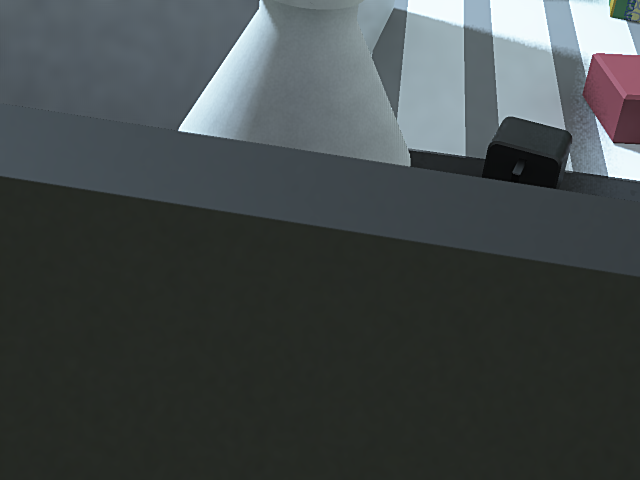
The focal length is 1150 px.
Operator: Pick the nearer of the spot at pixel [51, 65] and the spot at pixel [542, 113].
Robot: the spot at pixel [51, 65]
Operator: Check: the charger at [528, 153] nearer than 300 mm to camera?
Robot: no
Operator: Compare the depth of the spot at pixel [523, 161] and the spot at pixel [466, 102]; which is closer to the camera?
Robot: the spot at pixel [523, 161]
Operator: How far would I have to move to get from the charger at [528, 153] to the spot at pixel [505, 166] in a straight line?
Robot: 14 mm
